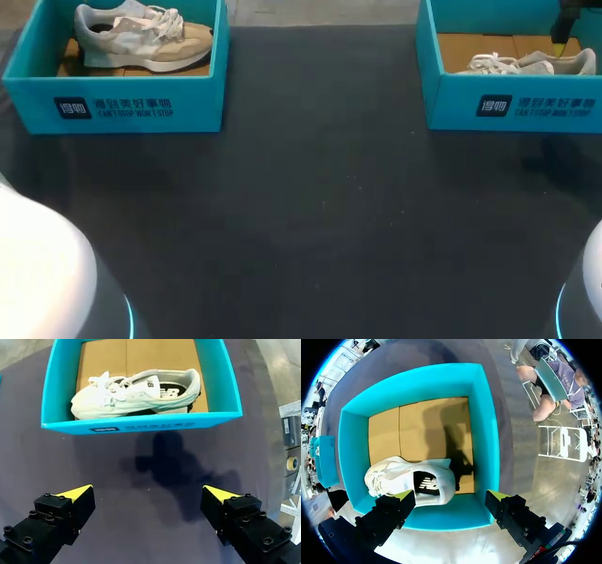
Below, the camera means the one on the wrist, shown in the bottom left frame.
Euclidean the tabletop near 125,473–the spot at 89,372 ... 0.29 meters
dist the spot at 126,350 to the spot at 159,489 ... 0.39 meters
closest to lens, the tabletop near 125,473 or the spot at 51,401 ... The spot at 51,401
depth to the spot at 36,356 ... 0.34 meters
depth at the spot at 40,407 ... 0.35 meters
